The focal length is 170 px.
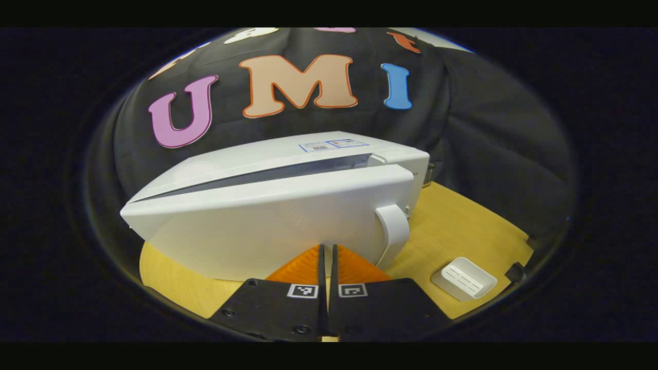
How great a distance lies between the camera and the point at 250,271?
0.155m

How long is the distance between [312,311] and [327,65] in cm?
59.2

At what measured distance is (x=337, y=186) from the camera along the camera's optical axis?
11.9 cm

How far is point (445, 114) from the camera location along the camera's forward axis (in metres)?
0.612

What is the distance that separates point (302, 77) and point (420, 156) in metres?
0.437

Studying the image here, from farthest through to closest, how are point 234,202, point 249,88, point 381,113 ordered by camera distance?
1. point 381,113
2. point 249,88
3. point 234,202

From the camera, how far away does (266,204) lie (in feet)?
0.359

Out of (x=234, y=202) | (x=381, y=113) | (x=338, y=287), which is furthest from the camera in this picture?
(x=381, y=113)

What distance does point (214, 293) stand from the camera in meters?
0.181

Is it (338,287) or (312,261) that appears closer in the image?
(338,287)

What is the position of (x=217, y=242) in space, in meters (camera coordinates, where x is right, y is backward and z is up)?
(-0.106, -0.120, -0.056)

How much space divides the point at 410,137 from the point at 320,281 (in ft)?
2.330

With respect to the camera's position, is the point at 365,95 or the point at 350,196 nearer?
the point at 350,196

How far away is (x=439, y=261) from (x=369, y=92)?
0.593 meters

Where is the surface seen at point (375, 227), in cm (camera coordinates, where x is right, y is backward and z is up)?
(4.3, -14.9, -4.2)

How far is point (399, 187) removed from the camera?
0.434 feet

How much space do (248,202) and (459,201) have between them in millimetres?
631

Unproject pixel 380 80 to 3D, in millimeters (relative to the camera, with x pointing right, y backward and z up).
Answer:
(177, -441, 437)

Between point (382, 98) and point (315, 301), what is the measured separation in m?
0.638

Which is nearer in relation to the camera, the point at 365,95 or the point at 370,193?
the point at 370,193

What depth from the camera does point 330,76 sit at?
15.57 inches

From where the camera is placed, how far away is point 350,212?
0.431 feet

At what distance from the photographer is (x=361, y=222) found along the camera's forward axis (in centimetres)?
14.0
